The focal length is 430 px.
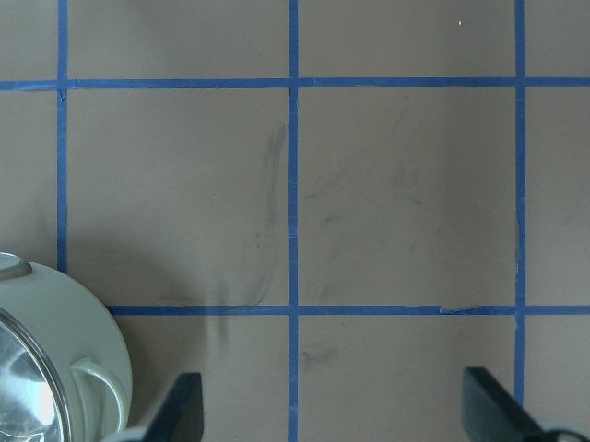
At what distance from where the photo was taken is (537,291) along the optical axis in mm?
443

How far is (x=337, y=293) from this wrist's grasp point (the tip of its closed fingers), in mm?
288

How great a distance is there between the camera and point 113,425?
35.1 centimetres

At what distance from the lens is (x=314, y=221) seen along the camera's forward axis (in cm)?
44.4

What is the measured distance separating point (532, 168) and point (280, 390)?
1.150 feet

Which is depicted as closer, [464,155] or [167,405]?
[167,405]

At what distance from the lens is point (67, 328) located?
0.35 m

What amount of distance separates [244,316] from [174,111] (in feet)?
0.74

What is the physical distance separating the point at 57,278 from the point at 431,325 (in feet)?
1.22

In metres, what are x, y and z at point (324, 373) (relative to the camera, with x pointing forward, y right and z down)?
(0.447, 0.025, 0.163)

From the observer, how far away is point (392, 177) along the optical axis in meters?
0.44

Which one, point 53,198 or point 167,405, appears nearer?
point 167,405

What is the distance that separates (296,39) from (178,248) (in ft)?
0.82

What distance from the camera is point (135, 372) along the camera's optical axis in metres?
0.45

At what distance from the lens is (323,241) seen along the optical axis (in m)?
0.44

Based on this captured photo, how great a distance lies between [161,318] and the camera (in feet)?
1.47

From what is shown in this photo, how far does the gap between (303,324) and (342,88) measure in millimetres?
249

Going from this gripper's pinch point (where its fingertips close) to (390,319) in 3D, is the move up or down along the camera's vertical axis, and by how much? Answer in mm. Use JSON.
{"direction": "down", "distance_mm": 46}

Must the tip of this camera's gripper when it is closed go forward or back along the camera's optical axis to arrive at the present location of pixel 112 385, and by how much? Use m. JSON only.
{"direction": "forward", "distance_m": 0.166}

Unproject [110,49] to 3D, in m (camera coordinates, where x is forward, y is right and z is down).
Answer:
(0.442, -0.198, -0.176)

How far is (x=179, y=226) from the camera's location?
1.462 feet

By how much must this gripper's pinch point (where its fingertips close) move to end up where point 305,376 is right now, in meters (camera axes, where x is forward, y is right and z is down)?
(0.288, -0.006, 0.106)

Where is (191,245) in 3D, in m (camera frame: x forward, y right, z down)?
(0.446, -0.114, 0.029)

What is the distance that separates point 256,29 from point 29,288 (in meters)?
0.33

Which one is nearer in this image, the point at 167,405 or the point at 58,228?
the point at 167,405
